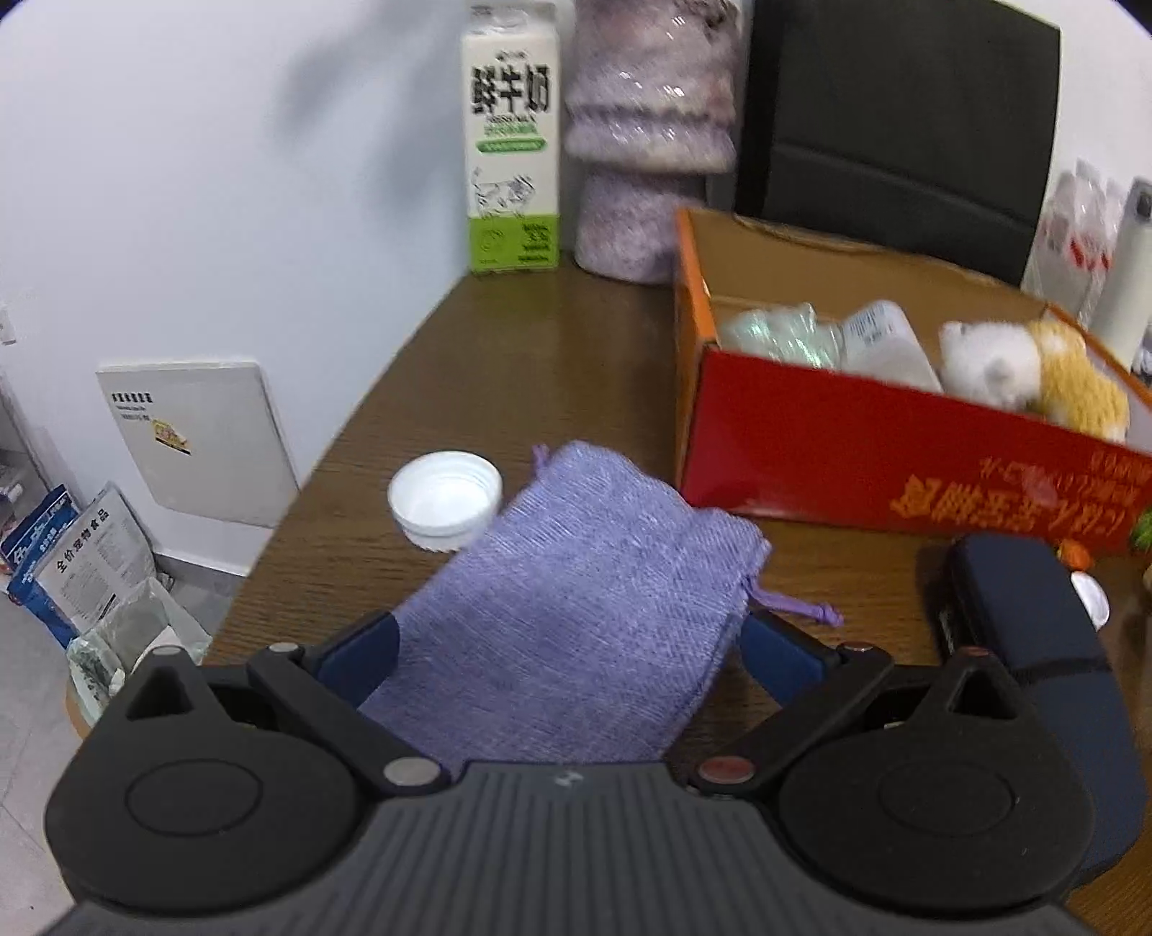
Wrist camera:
How wide do my fingers need to spread to hold the white bottle cap near [446, 495], in meters? Just the number.
0.042
In terms of distance to the camera, which is greater: the box near [510, 47] or the white bottle cap near [446, 495]?
box
